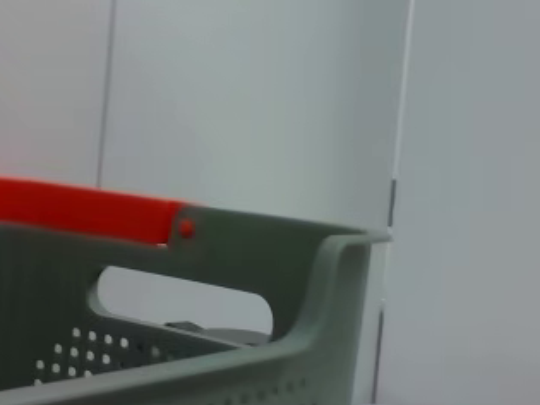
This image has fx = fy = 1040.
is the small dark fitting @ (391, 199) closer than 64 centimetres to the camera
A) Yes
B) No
B
